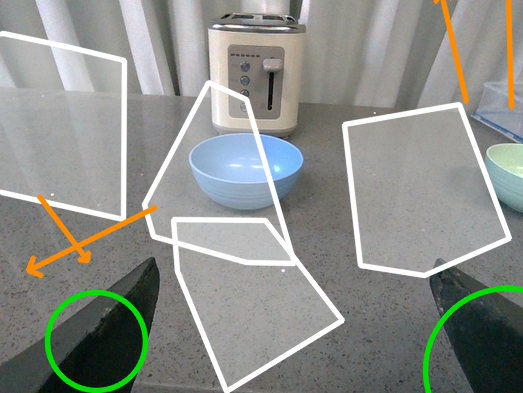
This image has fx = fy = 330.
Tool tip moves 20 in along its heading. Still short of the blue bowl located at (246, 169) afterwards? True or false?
false

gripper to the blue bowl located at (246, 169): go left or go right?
left

